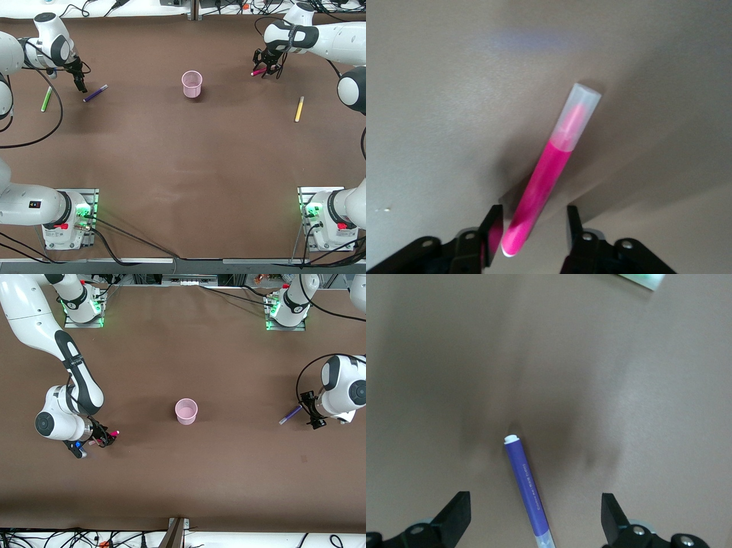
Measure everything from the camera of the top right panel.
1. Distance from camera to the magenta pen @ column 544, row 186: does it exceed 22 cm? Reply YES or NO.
NO
